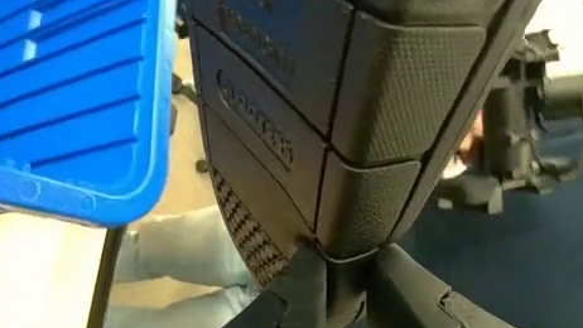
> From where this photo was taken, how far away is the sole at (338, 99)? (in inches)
3.0 inches
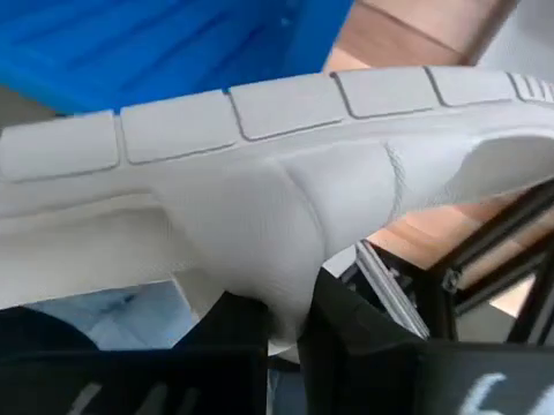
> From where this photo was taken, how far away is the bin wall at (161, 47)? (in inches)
9.8 inches
